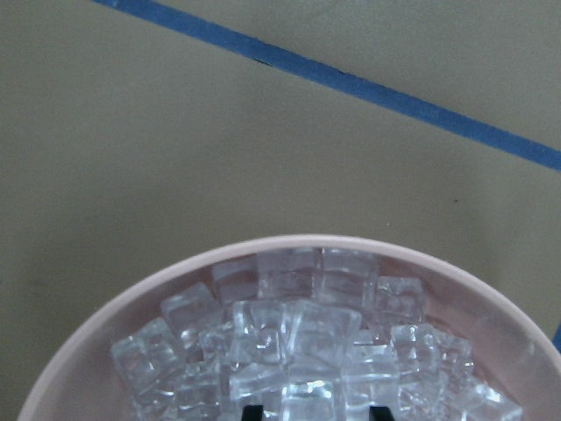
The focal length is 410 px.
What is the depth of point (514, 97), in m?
0.212
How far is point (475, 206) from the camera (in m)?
0.220
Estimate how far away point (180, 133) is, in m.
0.212
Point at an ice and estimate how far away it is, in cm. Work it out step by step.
Position in the image: (324, 329)
Endpoints: (292, 327), (352, 339)
Size in pixels = sqrt((352 - 292)**2 + (339 - 327)**2) = 61 px
Physical size ~ 2.5 cm
Distance from the camera = focal length * physical size / size in pixels = 410 * 2.5 / 61 = 16.8 cm
